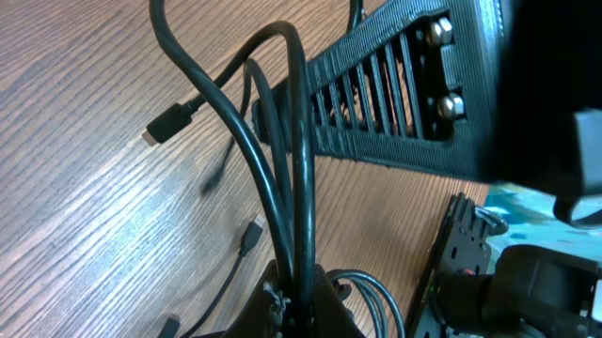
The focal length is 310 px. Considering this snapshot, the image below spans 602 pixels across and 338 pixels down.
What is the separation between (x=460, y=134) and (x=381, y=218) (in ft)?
1.032

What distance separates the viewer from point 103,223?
279mm

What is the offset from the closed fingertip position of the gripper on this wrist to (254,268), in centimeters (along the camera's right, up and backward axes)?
(-4.8, -6.8, -22.0)

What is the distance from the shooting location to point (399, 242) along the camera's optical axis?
38.6cm

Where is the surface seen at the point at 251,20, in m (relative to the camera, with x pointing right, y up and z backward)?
(-0.068, 0.203, -0.412)

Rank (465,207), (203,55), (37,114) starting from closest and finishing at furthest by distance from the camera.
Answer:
(37,114)
(203,55)
(465,207)

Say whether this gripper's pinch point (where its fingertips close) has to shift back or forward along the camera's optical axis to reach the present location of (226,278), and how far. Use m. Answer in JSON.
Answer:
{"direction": "forward", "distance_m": 0.207}

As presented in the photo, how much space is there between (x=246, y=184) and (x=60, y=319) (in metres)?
0.196

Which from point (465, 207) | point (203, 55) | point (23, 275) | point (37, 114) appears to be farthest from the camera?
point (465, 207)

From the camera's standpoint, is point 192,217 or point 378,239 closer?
point 192,217

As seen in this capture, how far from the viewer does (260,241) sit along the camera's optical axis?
0.326 metres

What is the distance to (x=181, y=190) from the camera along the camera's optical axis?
312 millimetres

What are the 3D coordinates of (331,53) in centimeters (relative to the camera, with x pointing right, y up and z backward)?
(0.9, 3.7, -9.8)

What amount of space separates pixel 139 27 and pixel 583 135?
0.411 meters

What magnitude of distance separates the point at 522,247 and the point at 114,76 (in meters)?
0.434

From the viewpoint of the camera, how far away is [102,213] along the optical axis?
0.923 ft

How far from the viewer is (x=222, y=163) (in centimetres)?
33.7

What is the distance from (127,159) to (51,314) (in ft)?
0.470

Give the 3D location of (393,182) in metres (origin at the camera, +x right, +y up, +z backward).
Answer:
(0.123, -0.018, -0.412)

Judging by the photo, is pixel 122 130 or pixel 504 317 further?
pixel 122 130

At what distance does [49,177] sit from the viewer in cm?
27.4

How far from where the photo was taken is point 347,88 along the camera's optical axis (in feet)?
0.332

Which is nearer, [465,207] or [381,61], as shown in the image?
[381,61]

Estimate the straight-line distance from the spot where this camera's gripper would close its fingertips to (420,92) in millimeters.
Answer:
70

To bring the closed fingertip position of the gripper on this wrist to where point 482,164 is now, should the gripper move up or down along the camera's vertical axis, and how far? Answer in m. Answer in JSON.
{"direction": "up", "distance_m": 0.035}

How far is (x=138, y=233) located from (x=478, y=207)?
0.420m

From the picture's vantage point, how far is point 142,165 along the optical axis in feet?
1.006
